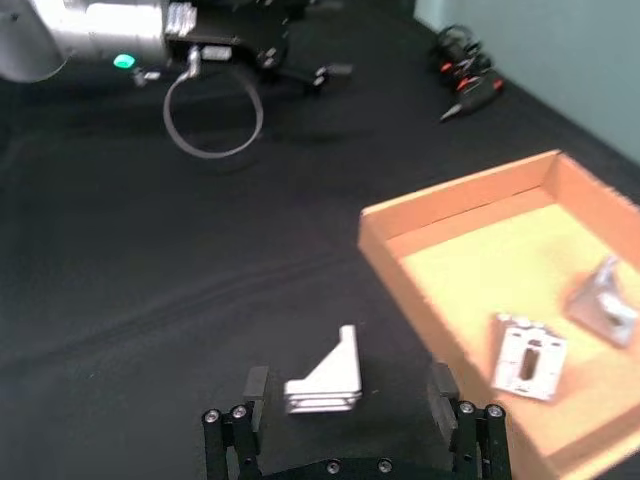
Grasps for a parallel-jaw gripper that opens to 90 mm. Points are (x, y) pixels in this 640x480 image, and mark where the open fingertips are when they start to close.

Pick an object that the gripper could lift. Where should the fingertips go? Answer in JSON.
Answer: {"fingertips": [[321, 332], [341, 433]]}

